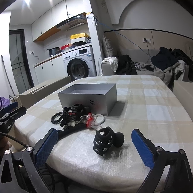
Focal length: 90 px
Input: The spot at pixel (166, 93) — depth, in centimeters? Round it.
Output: Close to 31cm.
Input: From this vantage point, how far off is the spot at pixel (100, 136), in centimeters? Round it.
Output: Somewhere near 13cm.
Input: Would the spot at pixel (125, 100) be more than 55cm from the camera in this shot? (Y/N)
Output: N
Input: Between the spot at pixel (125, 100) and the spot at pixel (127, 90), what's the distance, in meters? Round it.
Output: About 0.10m, straight-line.
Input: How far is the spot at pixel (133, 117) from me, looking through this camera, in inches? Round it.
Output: Estimated at 9in.
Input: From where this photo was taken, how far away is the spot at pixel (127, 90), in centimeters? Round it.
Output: About 40cm from the camera.
